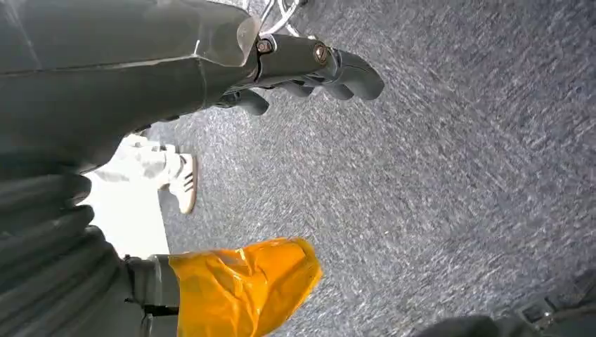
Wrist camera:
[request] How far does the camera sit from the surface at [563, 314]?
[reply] about 0.399 m
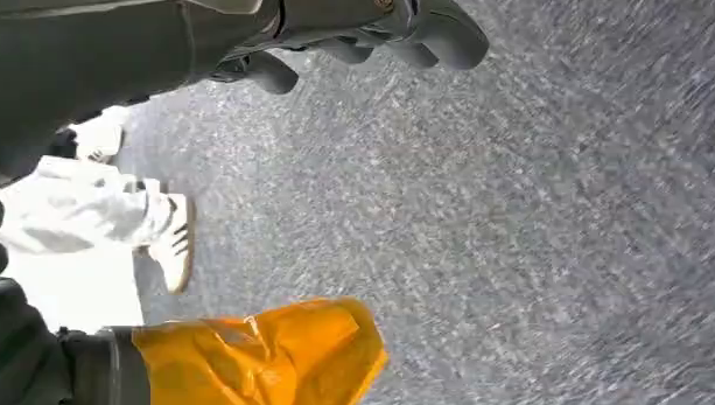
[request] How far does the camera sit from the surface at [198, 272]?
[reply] about 1.286 m
